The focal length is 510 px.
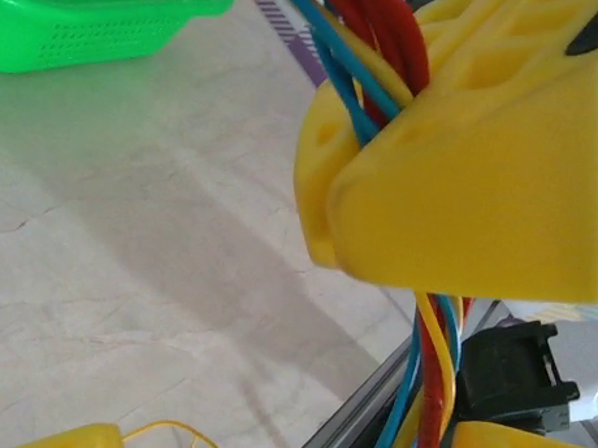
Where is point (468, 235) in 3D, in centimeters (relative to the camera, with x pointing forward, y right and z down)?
(6.6, 2.2, 0.2)

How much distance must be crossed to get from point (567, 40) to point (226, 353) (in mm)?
346

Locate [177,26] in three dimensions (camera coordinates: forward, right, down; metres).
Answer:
(0.461, -0.108, -0.175)

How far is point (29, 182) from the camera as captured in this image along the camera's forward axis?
350mm

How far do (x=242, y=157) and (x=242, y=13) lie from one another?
0.260m

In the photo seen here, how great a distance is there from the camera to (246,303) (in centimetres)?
41.8

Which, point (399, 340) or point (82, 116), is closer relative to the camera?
point (82, 116)

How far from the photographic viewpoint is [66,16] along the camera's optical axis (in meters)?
0.321

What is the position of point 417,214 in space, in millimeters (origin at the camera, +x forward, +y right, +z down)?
(66, 15, -1)

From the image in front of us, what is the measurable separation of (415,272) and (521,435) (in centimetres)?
3.7

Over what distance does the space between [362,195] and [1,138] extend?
1.197ft

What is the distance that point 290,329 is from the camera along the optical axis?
0.435 meters

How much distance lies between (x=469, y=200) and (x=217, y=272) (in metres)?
0.365

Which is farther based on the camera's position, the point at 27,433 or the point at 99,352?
the point at 99,352

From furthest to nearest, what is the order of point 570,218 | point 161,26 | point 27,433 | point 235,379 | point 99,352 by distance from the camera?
1. point 161,26
2. point 235,379
3. point 99,352
4. point 27,433
5. point 570,218

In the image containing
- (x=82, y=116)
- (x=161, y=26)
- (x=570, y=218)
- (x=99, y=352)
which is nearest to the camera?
(x=570, y=218)

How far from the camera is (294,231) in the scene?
1.662ft

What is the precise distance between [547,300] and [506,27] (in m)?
0.041

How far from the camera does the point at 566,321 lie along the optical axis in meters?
0.381

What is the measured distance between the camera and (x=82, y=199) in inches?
14.59

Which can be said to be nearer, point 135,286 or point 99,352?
point 99,352

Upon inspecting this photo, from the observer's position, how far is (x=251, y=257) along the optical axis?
44.9 cm

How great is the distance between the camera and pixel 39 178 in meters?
0.358
